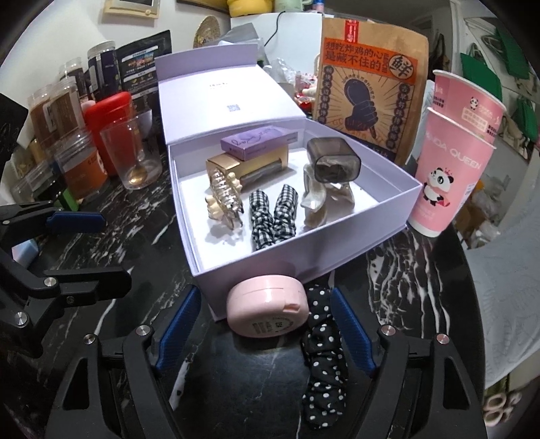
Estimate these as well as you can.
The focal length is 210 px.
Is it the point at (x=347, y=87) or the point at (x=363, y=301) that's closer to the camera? point at (x=363, y=301)
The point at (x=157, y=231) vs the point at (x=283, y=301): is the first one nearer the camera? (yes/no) No
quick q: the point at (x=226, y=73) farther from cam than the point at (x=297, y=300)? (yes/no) Yes
